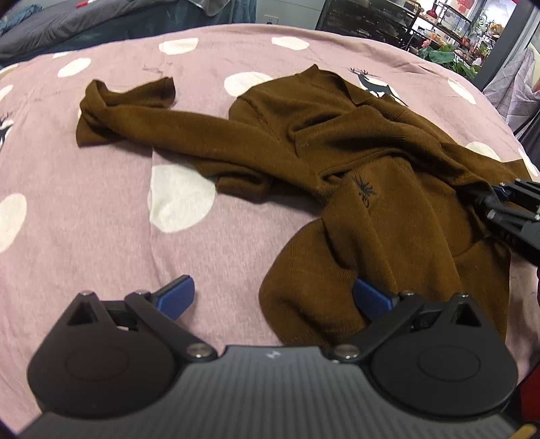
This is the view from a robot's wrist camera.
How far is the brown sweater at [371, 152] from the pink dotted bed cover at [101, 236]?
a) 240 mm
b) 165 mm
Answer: a
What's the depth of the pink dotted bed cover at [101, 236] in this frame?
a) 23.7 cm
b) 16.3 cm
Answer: b
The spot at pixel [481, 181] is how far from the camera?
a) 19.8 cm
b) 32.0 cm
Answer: a
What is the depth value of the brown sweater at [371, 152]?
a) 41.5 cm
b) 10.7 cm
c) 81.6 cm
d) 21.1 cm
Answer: d
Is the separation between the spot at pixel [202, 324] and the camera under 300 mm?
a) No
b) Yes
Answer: b
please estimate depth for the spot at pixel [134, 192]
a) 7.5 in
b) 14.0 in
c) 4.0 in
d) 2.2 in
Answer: a
